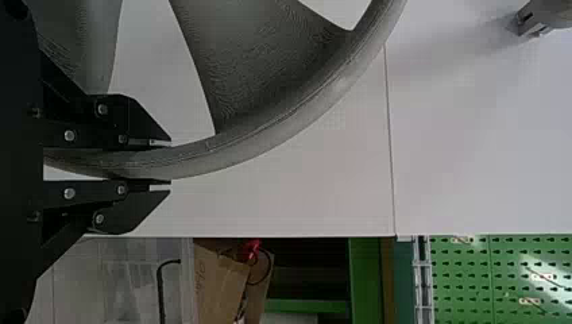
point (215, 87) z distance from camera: 15.0cm
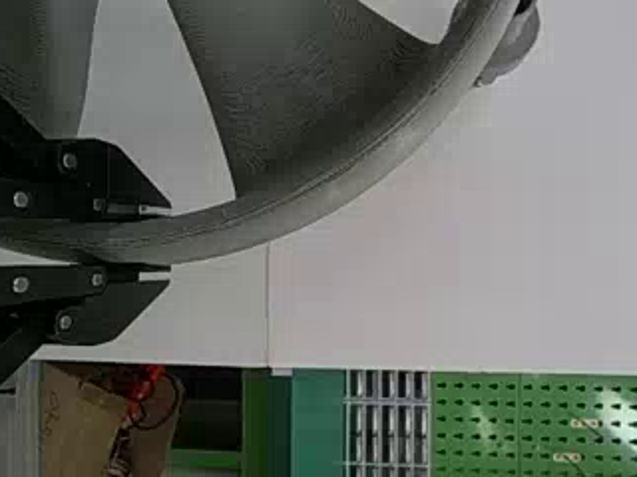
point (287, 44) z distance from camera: 15.0cm
